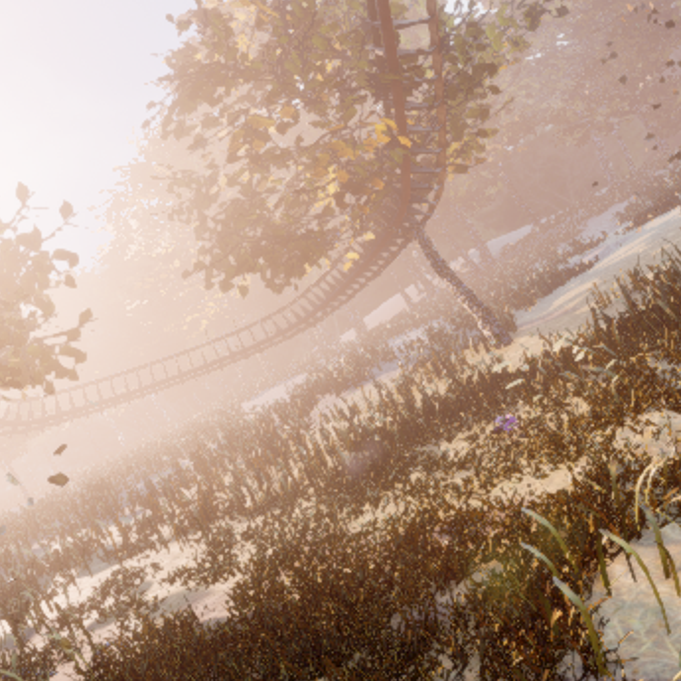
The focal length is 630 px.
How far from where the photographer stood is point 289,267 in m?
25.9

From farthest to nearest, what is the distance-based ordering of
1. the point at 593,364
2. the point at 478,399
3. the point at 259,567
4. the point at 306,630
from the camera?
the point at 478,399 > the point at 593,364 > the point at 259,567 > the point at 306,630

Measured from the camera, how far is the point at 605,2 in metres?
73.4

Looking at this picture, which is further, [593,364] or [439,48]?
[439,48]

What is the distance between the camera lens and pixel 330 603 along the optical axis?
958 cm

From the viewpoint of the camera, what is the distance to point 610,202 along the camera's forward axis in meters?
76.5

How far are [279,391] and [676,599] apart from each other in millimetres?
44800

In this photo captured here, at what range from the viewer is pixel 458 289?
1108 inches

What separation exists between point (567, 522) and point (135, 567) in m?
12.1

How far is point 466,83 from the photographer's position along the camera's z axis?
2533 cm

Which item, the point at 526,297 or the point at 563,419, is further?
the point at 526,297

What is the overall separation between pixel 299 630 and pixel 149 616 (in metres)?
4.49

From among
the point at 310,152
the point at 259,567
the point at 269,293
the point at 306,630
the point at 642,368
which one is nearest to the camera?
the point at 306,630

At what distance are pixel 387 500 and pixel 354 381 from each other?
1881cm

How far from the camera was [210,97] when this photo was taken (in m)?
24.1

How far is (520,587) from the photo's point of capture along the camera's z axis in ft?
25.8

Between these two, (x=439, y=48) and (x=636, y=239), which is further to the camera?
(x=636, y=239)

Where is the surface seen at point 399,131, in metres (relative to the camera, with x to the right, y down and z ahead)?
(1.87, -7.08, 22.92)

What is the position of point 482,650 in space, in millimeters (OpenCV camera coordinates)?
(1389, 3105, 6230)

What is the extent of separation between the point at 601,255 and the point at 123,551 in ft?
108

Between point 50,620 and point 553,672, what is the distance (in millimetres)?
12947

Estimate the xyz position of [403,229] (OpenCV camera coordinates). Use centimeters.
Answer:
(259, -473, 2897)

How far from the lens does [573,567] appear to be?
7.62 meters
